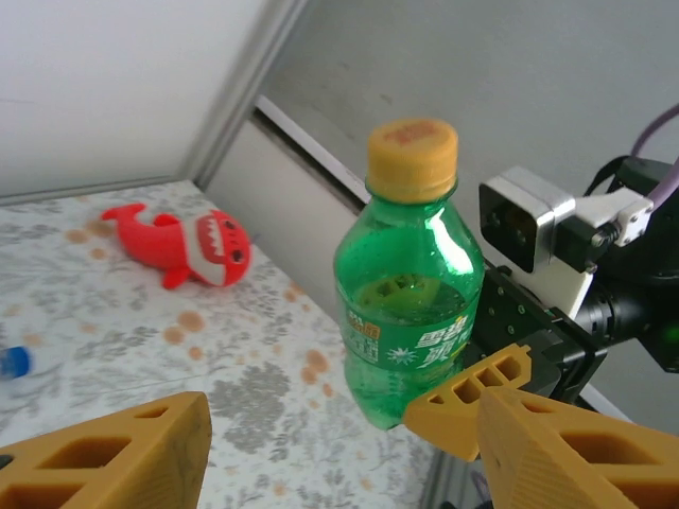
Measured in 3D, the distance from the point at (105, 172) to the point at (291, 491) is 61 cm.
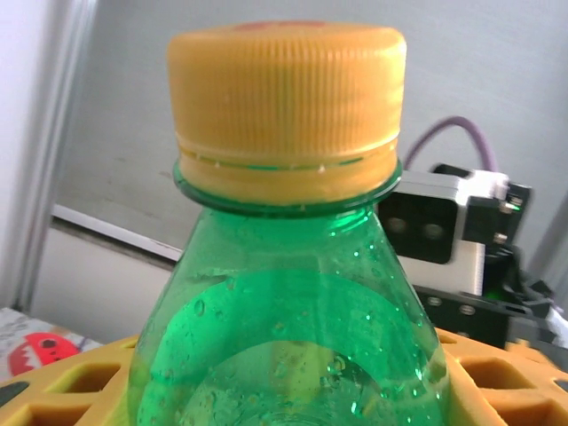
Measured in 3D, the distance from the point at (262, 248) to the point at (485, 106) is 79 cm.
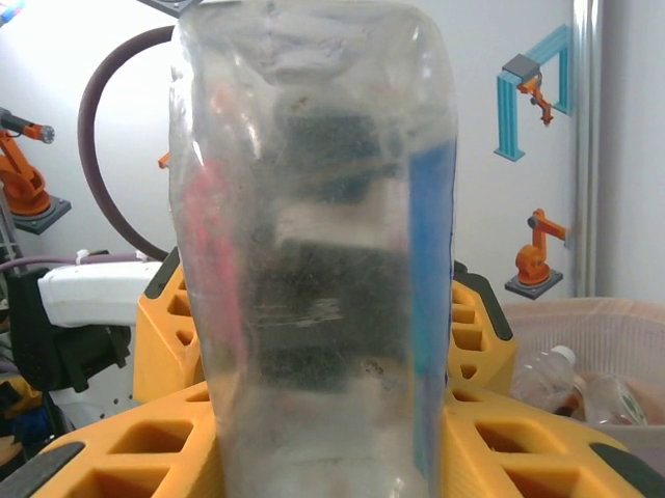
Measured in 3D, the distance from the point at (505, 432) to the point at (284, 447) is 4 cm.
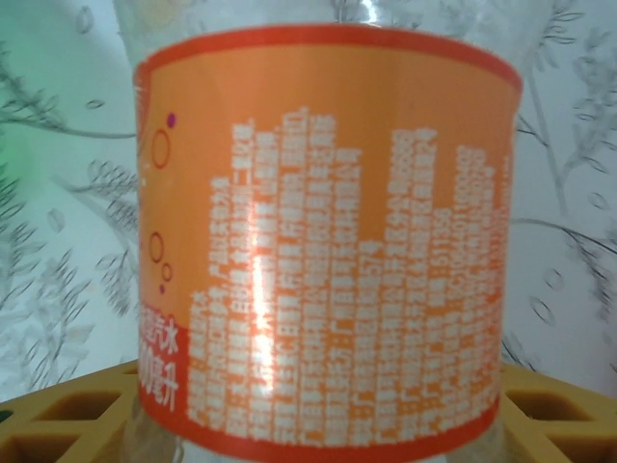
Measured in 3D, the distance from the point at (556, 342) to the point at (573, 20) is 11 cm.
